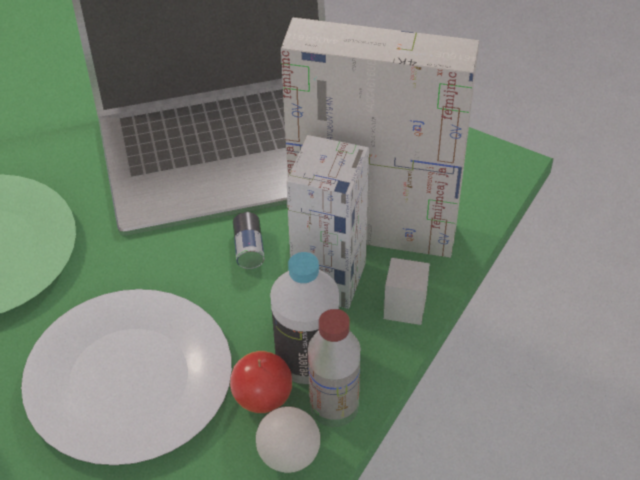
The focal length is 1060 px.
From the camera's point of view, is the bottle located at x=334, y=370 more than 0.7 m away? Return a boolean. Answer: true
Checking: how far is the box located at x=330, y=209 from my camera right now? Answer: 1.09 m
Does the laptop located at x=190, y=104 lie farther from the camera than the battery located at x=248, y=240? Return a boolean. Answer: true
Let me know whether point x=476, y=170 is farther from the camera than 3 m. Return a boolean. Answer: false
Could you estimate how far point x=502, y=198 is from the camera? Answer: 1.32 m
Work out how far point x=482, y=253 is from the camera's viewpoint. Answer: 1.26 m
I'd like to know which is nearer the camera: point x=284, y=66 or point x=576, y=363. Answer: point x=284, y=66
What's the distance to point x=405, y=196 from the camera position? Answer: 1.20 m
